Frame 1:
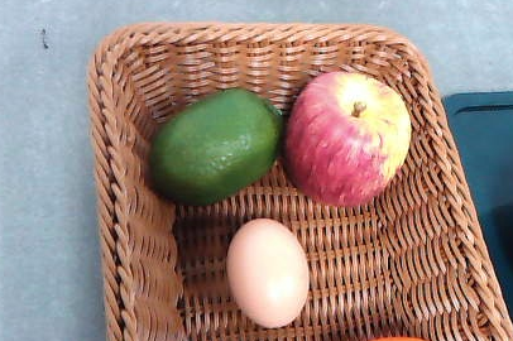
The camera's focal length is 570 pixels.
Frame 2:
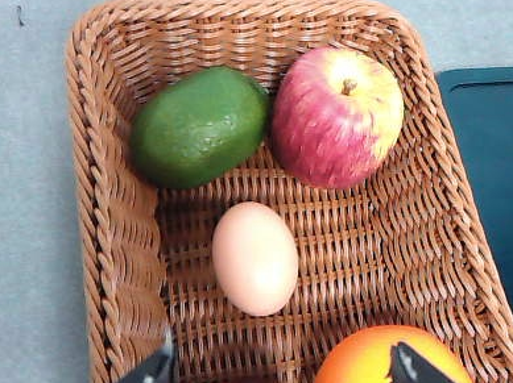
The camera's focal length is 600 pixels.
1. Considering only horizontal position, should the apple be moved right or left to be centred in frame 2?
left
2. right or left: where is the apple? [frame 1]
right
